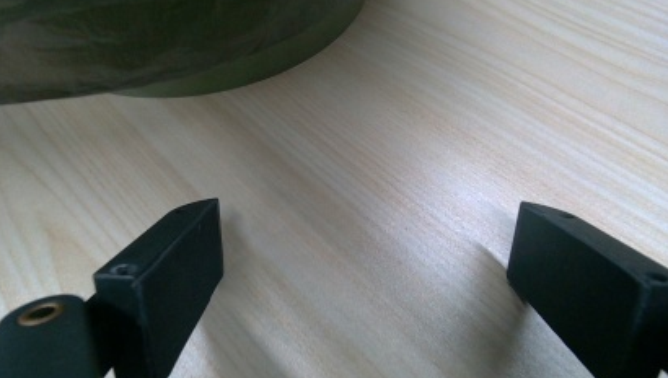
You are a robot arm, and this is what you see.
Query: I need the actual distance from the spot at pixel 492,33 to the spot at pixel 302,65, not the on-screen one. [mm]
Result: 85 millimetres.
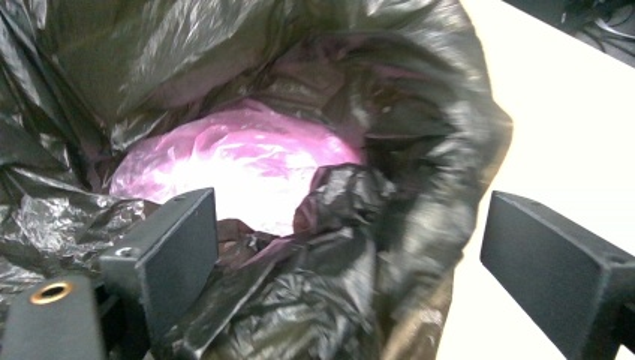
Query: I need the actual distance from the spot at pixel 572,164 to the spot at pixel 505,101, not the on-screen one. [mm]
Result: 99 millimetres.
